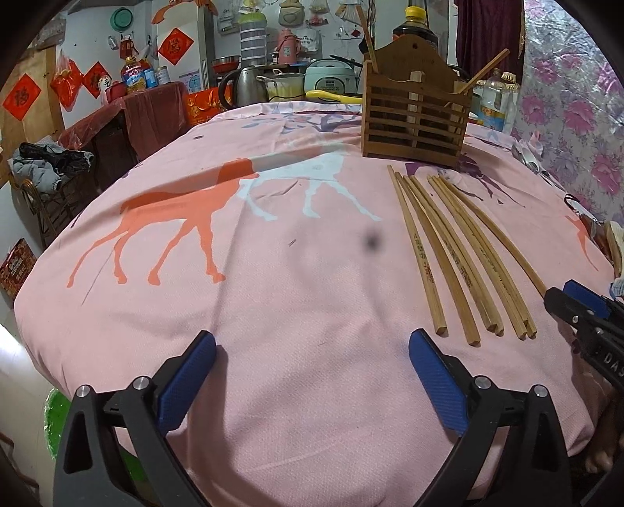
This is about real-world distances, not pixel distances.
The point at (252, 258) lies at a distance from the point at (233, 123) of about 0.48 meters.
The actual distance between the point at (247, 458) and the point at (494, 268) is close to 0.20 meters.
The vector from the point at (259, 208) to the point at (244, 340) has a length of 0.12 meters.
The point at (233, 123) sits 0.48 meters from the camera.
Of the point at (252, 258) and the point at (188, 192), the one with the larger depth is the point at (188, 192).
Of the point at (259, 208) and the point at (494, 268), the lower depth value goes to the point at (494, 268).
The picture puts the point at (247, 458) at a depth of 0.07 meters.
